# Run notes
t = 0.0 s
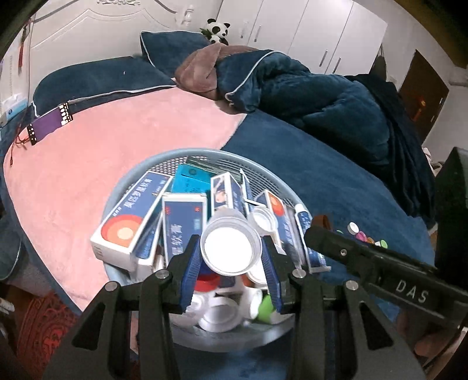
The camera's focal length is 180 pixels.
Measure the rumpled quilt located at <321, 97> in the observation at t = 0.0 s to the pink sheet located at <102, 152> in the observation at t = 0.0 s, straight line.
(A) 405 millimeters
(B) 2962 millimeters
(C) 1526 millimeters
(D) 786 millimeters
D
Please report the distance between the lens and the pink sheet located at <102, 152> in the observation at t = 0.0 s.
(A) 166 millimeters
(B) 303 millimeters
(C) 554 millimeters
B
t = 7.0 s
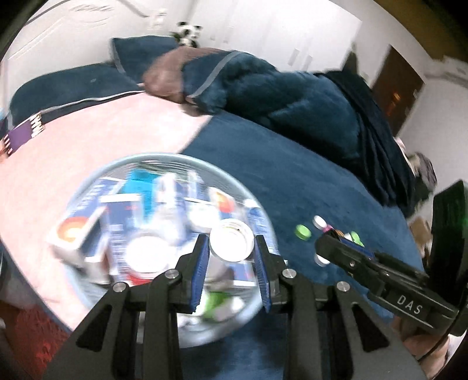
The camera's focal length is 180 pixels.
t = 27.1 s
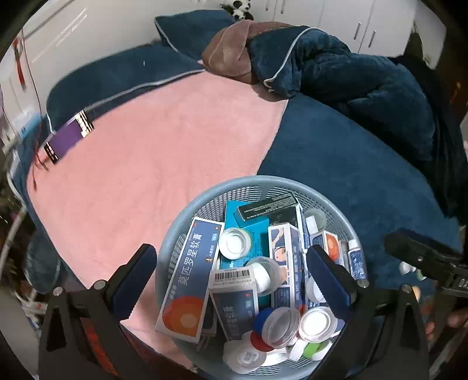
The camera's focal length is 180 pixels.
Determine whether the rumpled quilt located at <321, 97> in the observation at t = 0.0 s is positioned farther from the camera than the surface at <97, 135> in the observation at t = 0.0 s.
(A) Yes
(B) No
A
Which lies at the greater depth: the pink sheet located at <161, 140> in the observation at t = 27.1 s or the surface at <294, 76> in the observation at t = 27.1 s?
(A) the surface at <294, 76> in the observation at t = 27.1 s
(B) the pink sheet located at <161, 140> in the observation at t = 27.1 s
A
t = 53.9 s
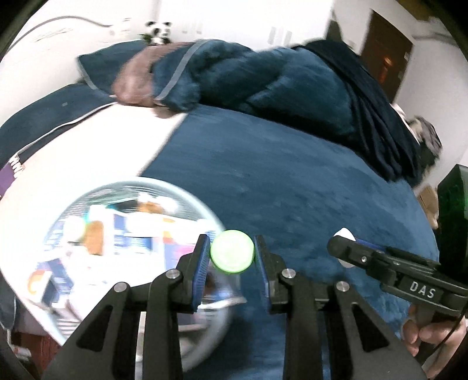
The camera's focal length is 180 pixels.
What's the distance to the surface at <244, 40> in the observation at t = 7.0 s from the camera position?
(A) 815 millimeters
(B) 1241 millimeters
B
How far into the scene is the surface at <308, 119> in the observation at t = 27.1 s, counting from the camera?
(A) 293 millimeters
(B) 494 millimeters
B
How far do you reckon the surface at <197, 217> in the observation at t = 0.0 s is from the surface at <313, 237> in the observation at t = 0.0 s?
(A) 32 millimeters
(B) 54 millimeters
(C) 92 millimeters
C
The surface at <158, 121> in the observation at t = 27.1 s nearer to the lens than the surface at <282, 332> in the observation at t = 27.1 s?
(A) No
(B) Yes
A
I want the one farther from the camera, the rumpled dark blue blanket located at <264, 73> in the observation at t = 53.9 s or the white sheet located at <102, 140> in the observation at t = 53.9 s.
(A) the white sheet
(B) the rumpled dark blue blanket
B
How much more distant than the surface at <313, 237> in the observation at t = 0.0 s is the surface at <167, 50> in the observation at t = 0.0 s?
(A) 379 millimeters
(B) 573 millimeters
B
